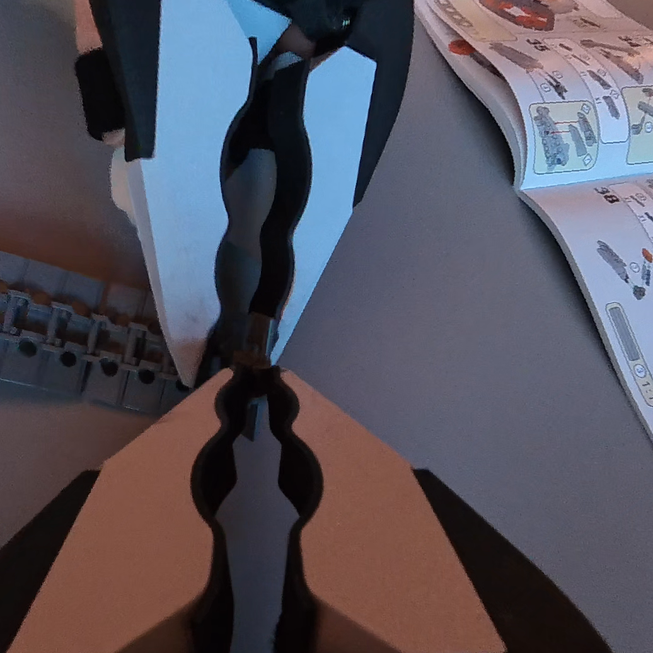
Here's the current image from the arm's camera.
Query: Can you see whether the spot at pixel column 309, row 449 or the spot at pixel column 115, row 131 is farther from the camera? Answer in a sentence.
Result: That would be the spot at pixel column 115, row 131.
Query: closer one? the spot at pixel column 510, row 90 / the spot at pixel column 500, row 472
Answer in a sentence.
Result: The spot at pixel column 500, row 472 is nearer.
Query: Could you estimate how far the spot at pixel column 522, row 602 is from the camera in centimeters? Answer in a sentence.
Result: The camera is 6.9 centimetres from the spot at pixel column 522, row 602.
